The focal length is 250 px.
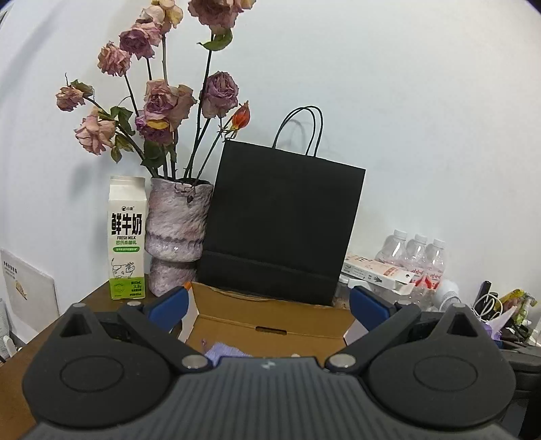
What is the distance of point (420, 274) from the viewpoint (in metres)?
0.510

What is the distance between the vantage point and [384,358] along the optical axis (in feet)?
0.185

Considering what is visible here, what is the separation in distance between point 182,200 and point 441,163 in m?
0.597

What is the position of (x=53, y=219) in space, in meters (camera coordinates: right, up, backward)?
(-0.665, 0.019, -0.564)

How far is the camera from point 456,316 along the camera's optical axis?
0.075 metres

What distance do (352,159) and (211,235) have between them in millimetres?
337

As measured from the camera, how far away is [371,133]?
0.507 m

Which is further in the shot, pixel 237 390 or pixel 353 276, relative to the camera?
pixel 353 276

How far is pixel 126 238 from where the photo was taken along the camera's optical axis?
15.81 inches

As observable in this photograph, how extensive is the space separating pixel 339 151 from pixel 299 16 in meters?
0.362

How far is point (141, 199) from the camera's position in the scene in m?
0.406

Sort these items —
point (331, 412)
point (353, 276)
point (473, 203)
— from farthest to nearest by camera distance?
point (473, 203), point (353, 276), point (331, 412)

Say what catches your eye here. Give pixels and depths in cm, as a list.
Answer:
- black bag [284,226]: 43.6 cm

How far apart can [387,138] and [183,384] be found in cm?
59.2

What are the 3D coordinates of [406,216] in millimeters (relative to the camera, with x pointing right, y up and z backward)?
(329, 23, -539)

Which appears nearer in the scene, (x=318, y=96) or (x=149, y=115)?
(x=149, y=115)

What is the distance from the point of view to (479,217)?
0.529 metres

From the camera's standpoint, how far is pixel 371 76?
47.9 cm
